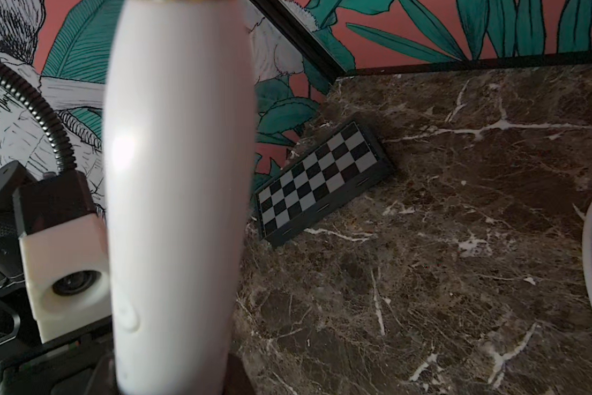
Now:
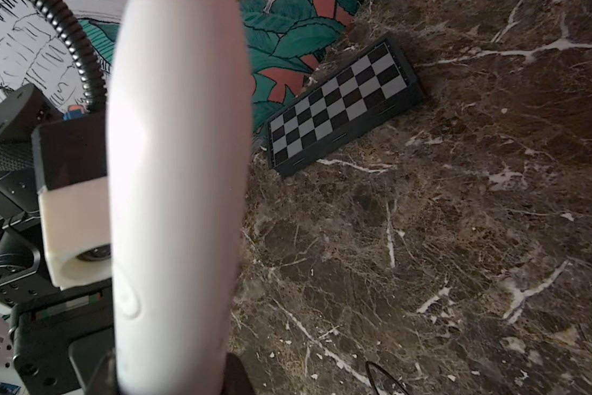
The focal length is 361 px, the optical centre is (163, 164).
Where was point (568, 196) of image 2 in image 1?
[527, 261]
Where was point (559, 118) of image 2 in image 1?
[509, 189]
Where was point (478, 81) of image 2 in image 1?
[438, 156]
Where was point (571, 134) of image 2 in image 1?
[522, 204]
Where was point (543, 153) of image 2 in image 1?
[501, 221]
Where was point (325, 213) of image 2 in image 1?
[316, 281]
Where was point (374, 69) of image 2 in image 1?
[348, 145]
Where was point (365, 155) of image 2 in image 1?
[347, 224]
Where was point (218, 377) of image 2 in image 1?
on the gripper
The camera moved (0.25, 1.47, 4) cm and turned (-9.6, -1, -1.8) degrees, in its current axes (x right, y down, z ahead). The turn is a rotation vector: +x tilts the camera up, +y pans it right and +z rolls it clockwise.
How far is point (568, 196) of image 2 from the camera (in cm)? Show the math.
Same point in image 1: (527, 261)
Lens distortion: small, but non-square pixels can throw off triangulation
Depth ≈ 33.7 cm
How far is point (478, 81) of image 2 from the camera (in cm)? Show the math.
Same point in image 1: (438, 156)
Lens distortion: small
Corrected for the turn = (438, 156) rotated by (9.6, 1, 1.8) degrees = (454, 103)
Shift in x = 454 - 478 = -24 px
Pixels from centre = 454 - 163 = 291 px
Depth = (focal length · move right - pixels from centre · move ahead) / shift = (361 · 0.25 - 291 · 4) / (-24) = (90.25 - 1164) / (-24) = -1073.75 / (-24) = 44.7 cm
